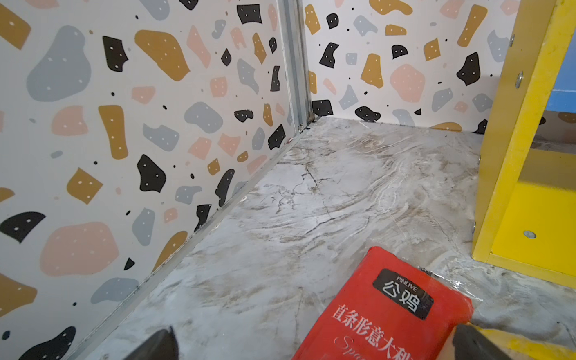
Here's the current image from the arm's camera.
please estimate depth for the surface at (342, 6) 0.448 meters.
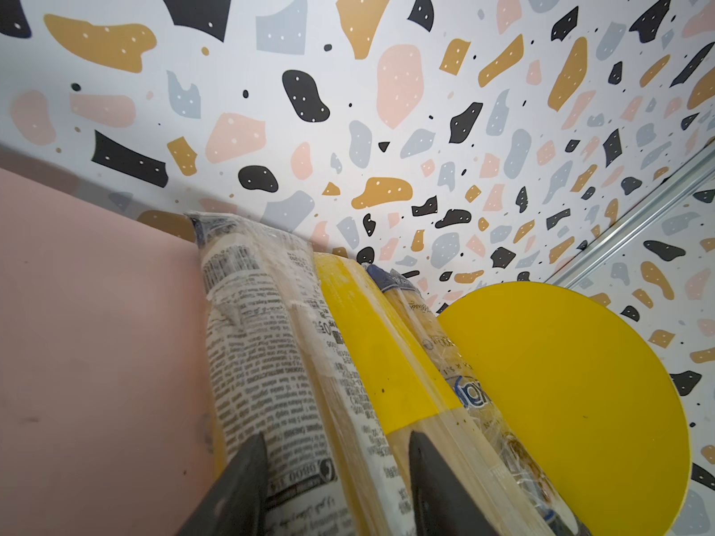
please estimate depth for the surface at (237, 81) 0.238 meters.
